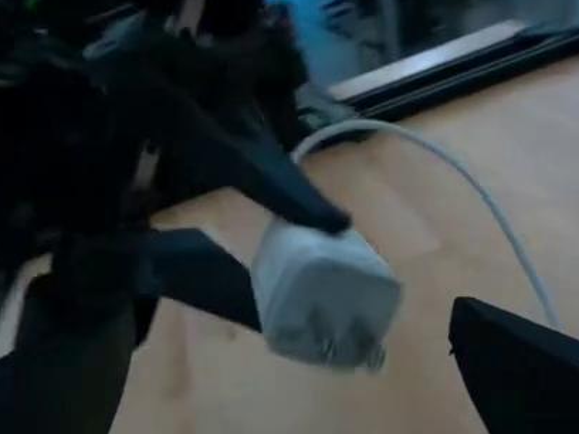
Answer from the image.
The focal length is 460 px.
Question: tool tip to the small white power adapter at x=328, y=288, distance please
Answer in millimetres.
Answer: 12

